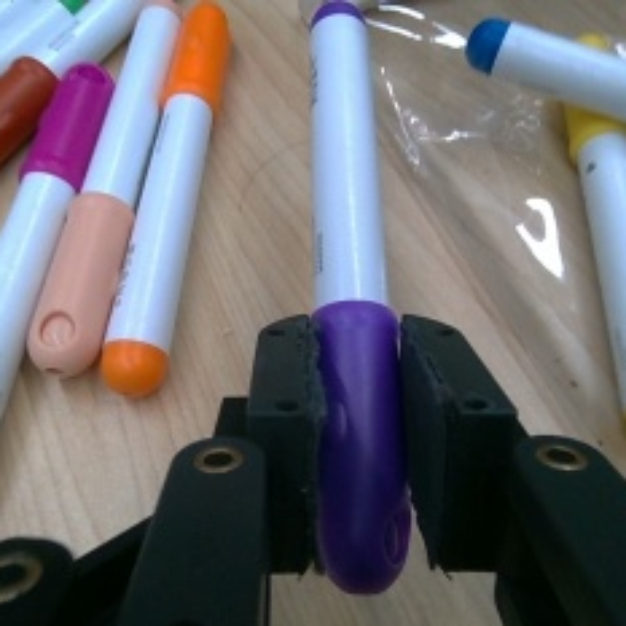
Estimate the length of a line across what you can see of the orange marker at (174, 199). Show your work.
True size ~ 1.4 cm
Opposite edges: (143, 193), (195, 203)
Apparent size = sqrt((195 - 143)**2 + (203 - 193)**2) = 53 px
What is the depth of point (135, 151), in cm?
16.1
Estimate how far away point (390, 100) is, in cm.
19.1
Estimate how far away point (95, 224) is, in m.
0.146
